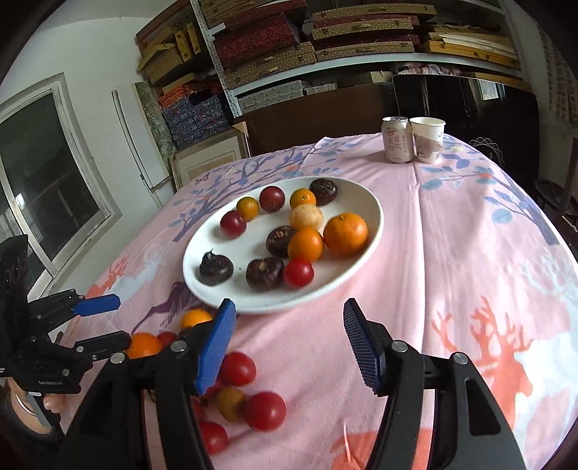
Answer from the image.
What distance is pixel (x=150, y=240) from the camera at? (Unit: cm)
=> Around 43.7 centimeters
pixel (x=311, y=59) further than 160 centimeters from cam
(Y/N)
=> N
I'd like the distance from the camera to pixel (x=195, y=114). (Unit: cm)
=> Around 125.6 centimeters
